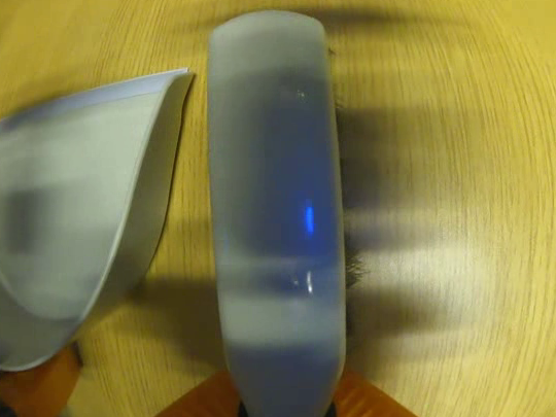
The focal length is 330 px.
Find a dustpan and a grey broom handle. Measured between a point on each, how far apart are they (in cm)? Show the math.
Dustpan: pixel (54, 220), depth ≈ 14.5 cm
Grey broom handle: pixel (276, 201), depth ≈ 7.8 cm
Offset in the image plane ≈ 12.2 cm
Depth offset = 14.5 - 7.8 = 6.7 cm
Straight-line distance = sqrt(offset in the image plane^2 + depth offset^2) = sqrt(12.2^2 + 6.7^2) = 13.9 cm
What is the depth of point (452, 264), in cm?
12.0
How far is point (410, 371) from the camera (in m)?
0.127
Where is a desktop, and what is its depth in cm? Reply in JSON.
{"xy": [528, 118], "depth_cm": 10.7}
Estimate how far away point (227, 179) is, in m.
0.081
